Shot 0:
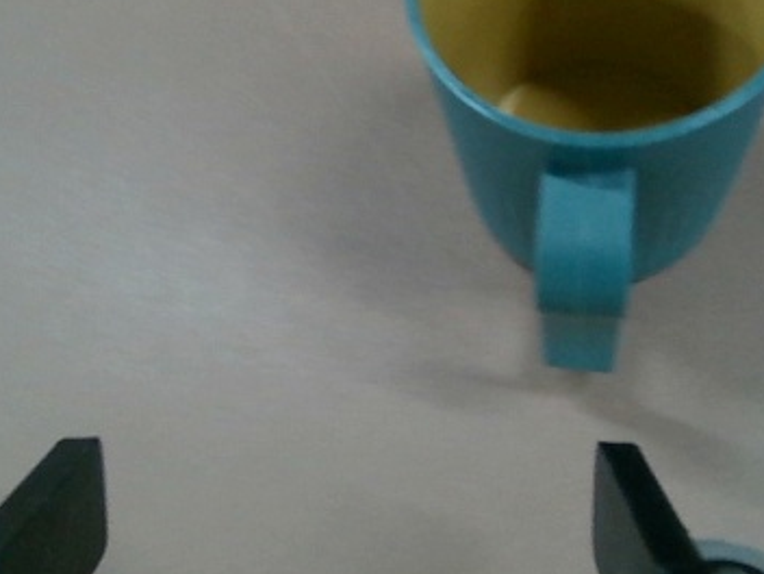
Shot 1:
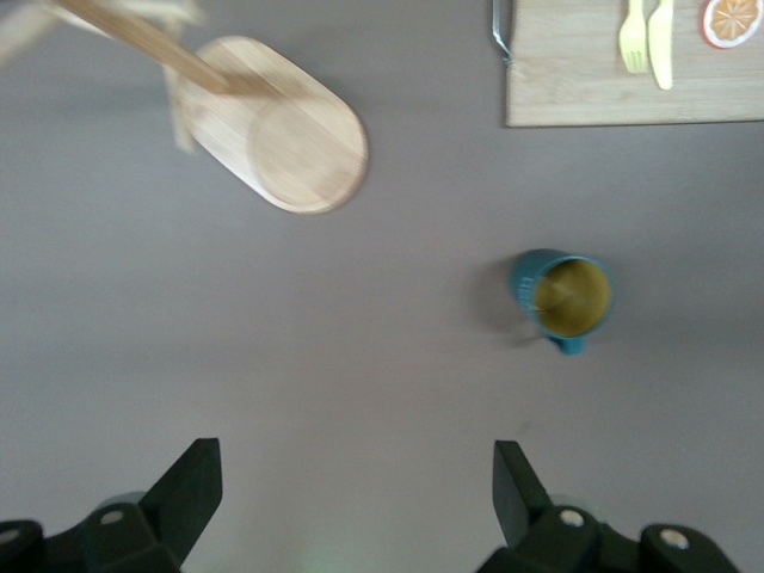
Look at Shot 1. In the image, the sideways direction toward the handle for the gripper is left.
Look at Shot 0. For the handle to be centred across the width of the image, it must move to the left.
